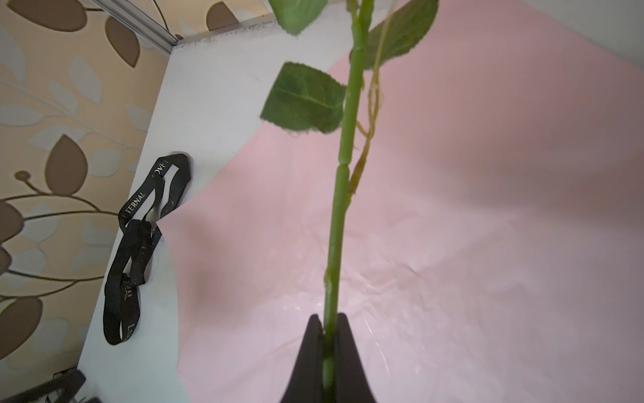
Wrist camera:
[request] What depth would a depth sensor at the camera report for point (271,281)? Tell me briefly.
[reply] 29.3 cm.
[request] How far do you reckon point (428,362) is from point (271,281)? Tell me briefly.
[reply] roughly 18.4 cm
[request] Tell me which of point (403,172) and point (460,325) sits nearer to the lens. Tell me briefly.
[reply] Looks like point (460,325).
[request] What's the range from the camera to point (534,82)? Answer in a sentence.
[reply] Its depth is about 19.6 cm.
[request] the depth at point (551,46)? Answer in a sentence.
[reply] Its depth is about 19.4 cm.
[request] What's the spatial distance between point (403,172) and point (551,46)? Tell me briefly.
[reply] Somewhere around 16.0 cm.
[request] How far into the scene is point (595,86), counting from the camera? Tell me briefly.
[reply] Maybe 17.6 cm.
